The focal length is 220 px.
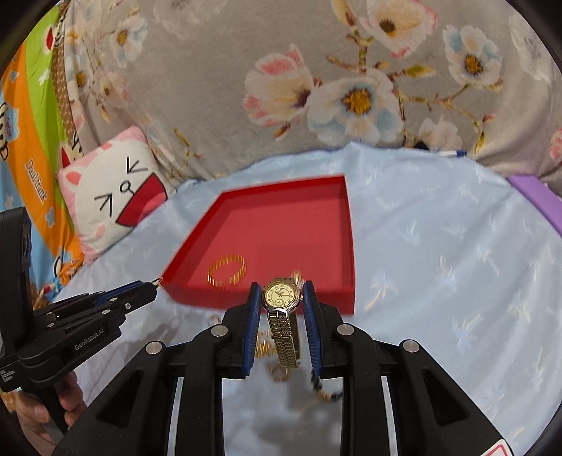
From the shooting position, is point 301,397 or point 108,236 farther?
point 108,236

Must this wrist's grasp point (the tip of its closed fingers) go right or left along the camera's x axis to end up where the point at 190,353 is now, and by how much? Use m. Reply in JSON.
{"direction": "left", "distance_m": 0.033}

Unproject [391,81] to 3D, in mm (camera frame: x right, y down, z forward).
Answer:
(230, -327, 328)

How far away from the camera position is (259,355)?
199 mm

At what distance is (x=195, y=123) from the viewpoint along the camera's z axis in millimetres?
501

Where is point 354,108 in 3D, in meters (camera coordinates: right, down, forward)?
(0.160, -0.284, 0.404)

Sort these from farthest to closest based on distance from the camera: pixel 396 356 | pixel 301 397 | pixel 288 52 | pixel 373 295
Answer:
pixel 288 52 > pixel 373 295 > pixel 301 397 > pixel 396 356

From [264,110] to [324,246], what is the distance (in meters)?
0.361

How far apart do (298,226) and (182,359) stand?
0.300m

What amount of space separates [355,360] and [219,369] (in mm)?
47

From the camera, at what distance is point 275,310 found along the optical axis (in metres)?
0.113

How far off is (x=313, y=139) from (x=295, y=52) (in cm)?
22.4

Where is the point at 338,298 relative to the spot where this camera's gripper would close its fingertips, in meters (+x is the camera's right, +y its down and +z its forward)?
(0.051, 0.021, 0.062)

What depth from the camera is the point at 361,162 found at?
1.362ft

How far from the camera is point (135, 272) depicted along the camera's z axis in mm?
367

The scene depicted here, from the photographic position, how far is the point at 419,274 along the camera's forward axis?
0.223m

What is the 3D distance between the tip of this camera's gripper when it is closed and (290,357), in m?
0.045

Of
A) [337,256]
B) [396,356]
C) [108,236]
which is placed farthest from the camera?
[108,236]

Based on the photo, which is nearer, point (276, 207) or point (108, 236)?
point (276, 207)

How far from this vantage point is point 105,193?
455mm

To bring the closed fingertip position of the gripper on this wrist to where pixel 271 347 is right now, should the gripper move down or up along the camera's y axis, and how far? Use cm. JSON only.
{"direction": "down", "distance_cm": 7.9}

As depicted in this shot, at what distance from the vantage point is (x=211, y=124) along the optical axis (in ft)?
1.634

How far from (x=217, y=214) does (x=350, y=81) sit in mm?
392

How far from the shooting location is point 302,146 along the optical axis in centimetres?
51.8

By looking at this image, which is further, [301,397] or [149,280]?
[149,280]

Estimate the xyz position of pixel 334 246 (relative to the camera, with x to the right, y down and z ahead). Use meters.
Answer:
(0.073, 0.014, 0.298)

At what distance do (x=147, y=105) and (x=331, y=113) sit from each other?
20.45 inches
